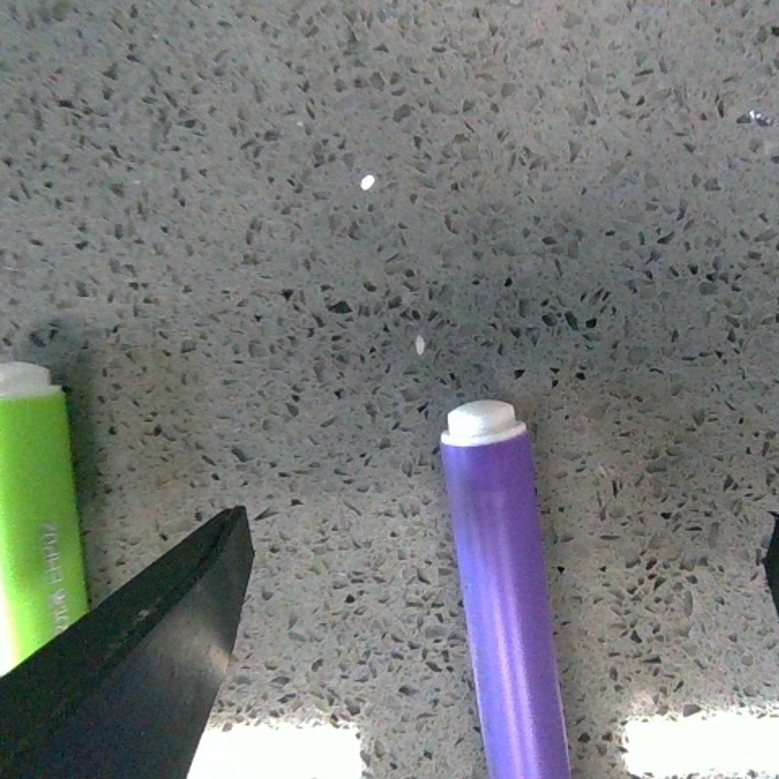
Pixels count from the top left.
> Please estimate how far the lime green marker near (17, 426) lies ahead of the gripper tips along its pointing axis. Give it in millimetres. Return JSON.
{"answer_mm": 17}
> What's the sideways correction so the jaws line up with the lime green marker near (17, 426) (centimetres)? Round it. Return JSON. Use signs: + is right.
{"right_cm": -8}
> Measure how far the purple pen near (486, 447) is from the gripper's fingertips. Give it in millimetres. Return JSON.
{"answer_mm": 15}
